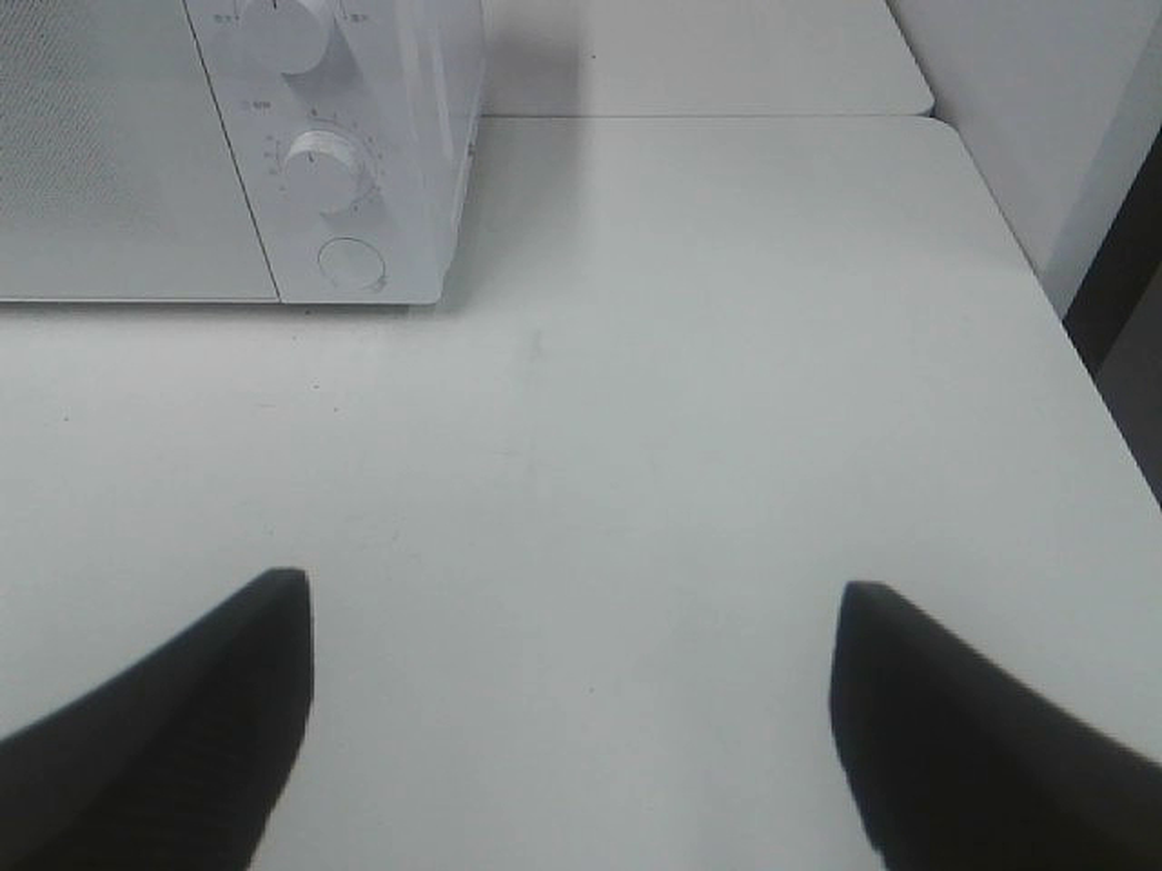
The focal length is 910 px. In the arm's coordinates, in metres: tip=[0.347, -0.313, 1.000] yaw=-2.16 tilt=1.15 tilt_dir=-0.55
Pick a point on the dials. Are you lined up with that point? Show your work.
Dials: at (324, 175)
Going straight down, the gripper lands: below the picture
Error right in the picture ≈ -0.128 m
Error up in the picture ≈ 0.325 m
Picture right, in the arm's axes = (cos(yaw), sin(yaw)) = (cos(-2.16), sin(-2.16)) = (-0.556, -0.831)
Picture up, in the arm's axes = (-sin(yaw), cos(yaw)) = (0.831, -0.556)
Move = error right × picture right + error up × picture up = -0.128 × (-0.556, -0.831) + 0.325 × (0.831, -0.556) = (0.341, -0.074) m
Target = tip + move = (0.347, -0.313) + (0.341, -0.074) = (0.688, -0.387) m
Length of the move = √(0.341² + (-0.074)²) = 0.349 m
Lined up (within 0.02 m)? 0.349 ≥ 0.02, so no
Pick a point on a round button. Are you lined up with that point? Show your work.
Round button: at (351, 265)
Going straight down, the gripper lands: below the picture
Error right in the picture ≈ -0.133 m
Error up in the picture ≈ 0.342 m
Picture right, in the arm's axes = (cos(yaw), sin(yaw)) = (cos(-2.16), sin(-2.16)) = (-0.556, -0.831)
Picture up, in the arm's axes = (-sin(yaw), cos(yaw)) = (0.831, -0.556)
Move = error right × picture right + error up × picture up = -0.133 × (-0.556, -0.831) + 0.342 × (0.831, -0.556) = (0.358, -0.080) m
Target = tip + move = (0.347, -0.313) + (0.358, -0.080) = (0.705, -0.393) m
Length of the move = √(0.358² + (-0.080)²) = 0.367 m
Lined up (within 0.02 m)? 0.367 ≥ 0.02, so no
